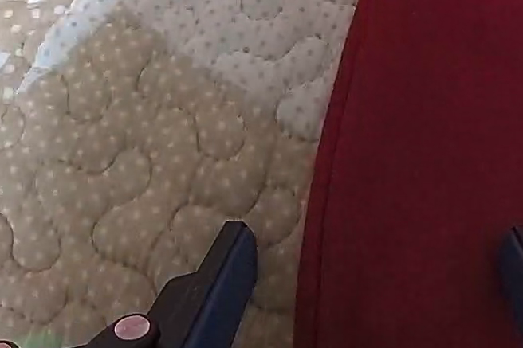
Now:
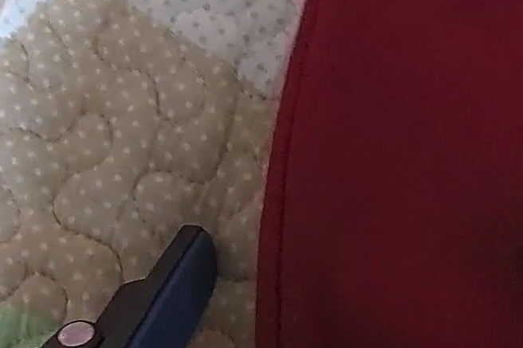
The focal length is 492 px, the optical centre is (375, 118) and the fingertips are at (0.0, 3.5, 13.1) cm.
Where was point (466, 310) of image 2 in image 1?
[485, 344]
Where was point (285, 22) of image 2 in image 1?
[322, 68]
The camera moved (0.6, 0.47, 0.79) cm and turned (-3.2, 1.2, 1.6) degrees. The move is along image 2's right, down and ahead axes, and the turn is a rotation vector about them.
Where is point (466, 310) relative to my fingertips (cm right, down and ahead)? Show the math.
Same point in image 1: (485, 344)
Lens distortion: too large to triangulate
Estimated depth ≈ 10.1 cm
Right of the camera ≈ 2.0 cm
Down from the camera ≈ 4.2 cm
From the fingertips = (right, down, depth) - fingertips = (2.0, 4.2, 10.1) - (0.0, 3.5, 13.1) = (2.0, 0.7, -3.0) cm
Between the fingers? maybe
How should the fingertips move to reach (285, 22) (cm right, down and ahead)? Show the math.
Same point in image 1: (322, 68)
Lens distortion: too large to triangulate
Estimated depth ≈ 13.6 cm
Right of the camera = (x - centre x) · depth / focal length = (285 - 375) · 13.6 / 492 = -2.5 cm
Down from the camera = (y - centre y) · depth / focal length = (22 - 118) · 13.6 / 492 = -2.7 cm
From the fingertips = (right, down, depth) - fingertips = (-2.5, -2.7, 13.6) - (0.0, 3.5, 13.1) = (-2.5, -6.2, 0.5) cm
Between the fingers? no
